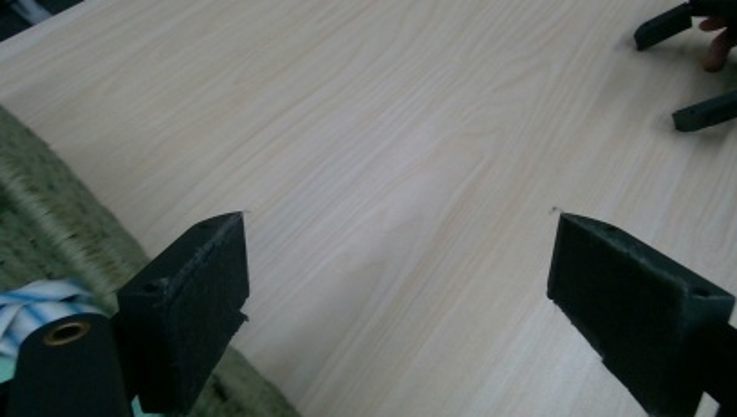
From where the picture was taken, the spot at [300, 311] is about 23.0 cm away.
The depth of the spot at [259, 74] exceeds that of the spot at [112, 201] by 6.0 cm.
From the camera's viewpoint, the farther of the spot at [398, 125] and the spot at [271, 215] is the spot at [398, 125].
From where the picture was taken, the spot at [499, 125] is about 30.6 cm away.
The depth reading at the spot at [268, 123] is 29.4 cm.
